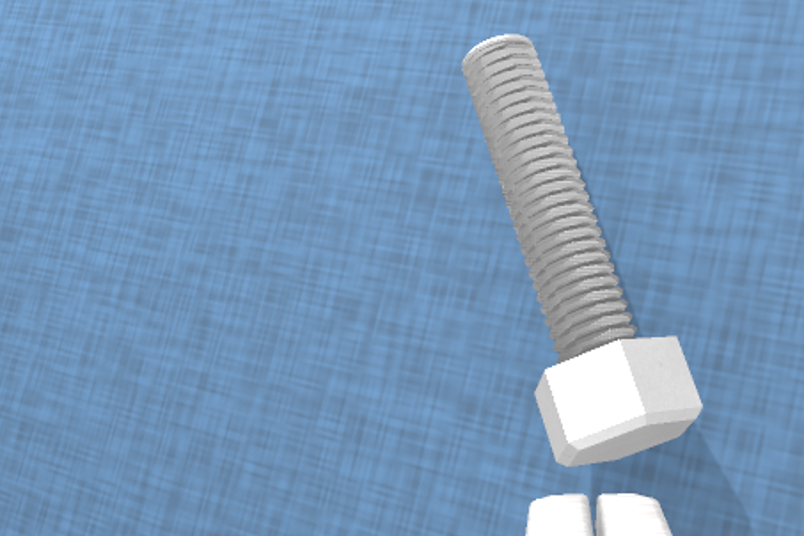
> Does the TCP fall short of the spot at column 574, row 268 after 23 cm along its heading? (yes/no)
No.
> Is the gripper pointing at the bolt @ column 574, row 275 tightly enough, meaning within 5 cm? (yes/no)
No.
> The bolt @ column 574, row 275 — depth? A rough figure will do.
26 cm.
